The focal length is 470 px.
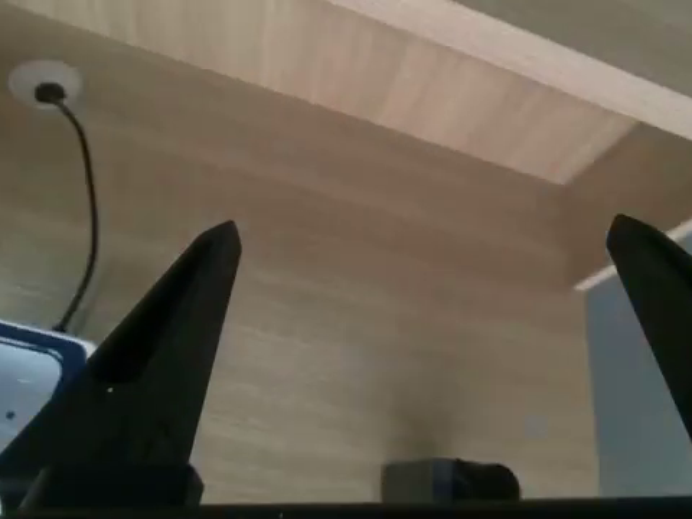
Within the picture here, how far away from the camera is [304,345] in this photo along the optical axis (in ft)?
1.374

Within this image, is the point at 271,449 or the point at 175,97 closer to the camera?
the point at 271,449

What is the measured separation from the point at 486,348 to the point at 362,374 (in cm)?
13.4

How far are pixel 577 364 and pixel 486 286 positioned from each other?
0.128 m

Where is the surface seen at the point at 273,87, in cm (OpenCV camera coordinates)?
(-7.8, -18.6, 51.5)

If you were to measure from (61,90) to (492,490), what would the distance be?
49.8 cm

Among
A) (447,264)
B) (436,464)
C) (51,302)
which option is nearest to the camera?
(436,464)

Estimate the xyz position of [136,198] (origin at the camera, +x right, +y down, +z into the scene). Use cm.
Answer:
(-18.6, -5.5, 43.7)

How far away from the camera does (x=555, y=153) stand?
53.3cm

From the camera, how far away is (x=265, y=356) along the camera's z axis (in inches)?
16.00

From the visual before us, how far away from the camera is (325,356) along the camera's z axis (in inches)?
16.50

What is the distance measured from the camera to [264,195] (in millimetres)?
471

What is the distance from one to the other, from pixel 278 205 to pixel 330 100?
139mm

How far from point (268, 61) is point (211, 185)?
0.464 feet

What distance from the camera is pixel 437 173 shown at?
0.542 meters

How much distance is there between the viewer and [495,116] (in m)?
0.500

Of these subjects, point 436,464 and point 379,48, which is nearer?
point 436,464

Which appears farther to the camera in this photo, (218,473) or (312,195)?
(312,195)

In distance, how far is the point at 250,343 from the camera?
40.8 centimetres

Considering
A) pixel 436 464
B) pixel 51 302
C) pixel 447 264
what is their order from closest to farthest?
pixel 436 464 < pixel 51 302 < pixel 447 264

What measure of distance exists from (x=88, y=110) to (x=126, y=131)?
0.130 feet

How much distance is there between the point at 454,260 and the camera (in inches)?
19.61

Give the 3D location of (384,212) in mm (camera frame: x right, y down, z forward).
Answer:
(41, -50, 499)
